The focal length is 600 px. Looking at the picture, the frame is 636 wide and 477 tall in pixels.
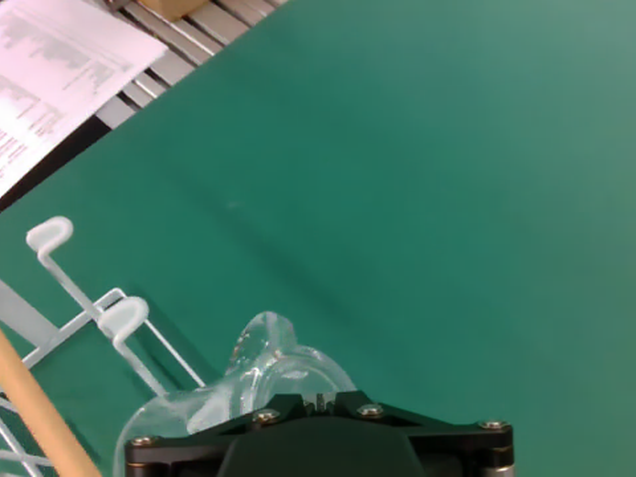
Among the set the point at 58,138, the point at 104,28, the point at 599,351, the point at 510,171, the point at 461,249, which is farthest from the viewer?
the point at 104,28

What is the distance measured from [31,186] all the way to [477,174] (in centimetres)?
42.2

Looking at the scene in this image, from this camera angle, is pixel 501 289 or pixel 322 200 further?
pixel 322 200

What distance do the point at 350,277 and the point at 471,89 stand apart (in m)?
0.24

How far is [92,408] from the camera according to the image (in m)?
0.47

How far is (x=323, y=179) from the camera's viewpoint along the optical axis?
56.0 centimetres

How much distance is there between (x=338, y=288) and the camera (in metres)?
0.51

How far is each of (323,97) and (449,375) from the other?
0.30m

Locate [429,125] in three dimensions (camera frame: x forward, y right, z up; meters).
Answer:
(0.583, 0.109, 0.110)

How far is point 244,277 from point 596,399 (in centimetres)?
29.5

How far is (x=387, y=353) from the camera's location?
1.563ft

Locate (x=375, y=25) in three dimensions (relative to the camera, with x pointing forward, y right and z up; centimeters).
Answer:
(65.2, 6.2, 23.0)

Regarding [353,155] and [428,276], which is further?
[353,155]

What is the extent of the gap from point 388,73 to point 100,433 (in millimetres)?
429

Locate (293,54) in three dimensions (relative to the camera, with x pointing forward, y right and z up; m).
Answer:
(0.639, -0.026, 0.195)

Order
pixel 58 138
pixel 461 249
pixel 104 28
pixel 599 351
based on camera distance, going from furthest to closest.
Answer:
pixel 104 28 > pixel 58 138 > pixel 461 249 > pixel 599 351

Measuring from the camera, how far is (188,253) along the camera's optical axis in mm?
531

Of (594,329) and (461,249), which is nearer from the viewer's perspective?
(594,329)

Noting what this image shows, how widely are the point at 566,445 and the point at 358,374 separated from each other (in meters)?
0.16

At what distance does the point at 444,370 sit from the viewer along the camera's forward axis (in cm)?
46.7

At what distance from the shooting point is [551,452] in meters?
0.43

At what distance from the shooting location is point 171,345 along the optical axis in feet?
1.61

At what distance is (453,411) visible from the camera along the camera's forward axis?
0.45m
